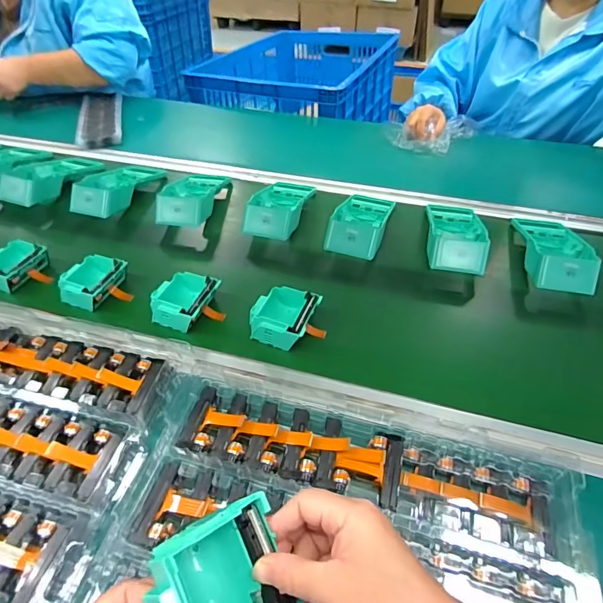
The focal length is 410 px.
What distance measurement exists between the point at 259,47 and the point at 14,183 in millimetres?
1139

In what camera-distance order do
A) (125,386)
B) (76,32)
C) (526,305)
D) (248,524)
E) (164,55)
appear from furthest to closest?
(164,55) > (76,32) > (526,305) > (125,386) > (248,524)

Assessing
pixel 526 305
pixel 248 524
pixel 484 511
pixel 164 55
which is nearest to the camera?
pixel 248 524

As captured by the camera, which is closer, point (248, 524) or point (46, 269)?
point (248, 524)

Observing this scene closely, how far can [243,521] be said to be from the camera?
27.2cm

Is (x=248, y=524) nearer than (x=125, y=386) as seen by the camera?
Yes

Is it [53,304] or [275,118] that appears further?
[275,118]

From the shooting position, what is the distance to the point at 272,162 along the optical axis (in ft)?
3.873

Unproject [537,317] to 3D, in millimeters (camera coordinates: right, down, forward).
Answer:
(332, 22, 579)

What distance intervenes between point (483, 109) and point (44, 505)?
3.896 feet

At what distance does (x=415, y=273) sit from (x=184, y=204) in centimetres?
39.3

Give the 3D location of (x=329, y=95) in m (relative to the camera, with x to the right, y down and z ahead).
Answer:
(0.070, -0.524, 1.047)

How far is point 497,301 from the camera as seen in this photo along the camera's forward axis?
24.00 inches

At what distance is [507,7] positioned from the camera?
3.207ft

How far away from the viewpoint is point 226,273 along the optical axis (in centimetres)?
63.3

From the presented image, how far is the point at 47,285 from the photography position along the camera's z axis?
628 mm

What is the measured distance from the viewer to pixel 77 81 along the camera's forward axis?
1090 millimetres

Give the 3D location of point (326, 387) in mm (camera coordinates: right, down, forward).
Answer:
(29, 100, 481)

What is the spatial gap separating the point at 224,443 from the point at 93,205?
20.52 inches

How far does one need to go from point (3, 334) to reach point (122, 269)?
0.536 feet

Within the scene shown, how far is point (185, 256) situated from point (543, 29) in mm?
981

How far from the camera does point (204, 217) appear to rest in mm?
702

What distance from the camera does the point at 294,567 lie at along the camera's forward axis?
0.250 meters
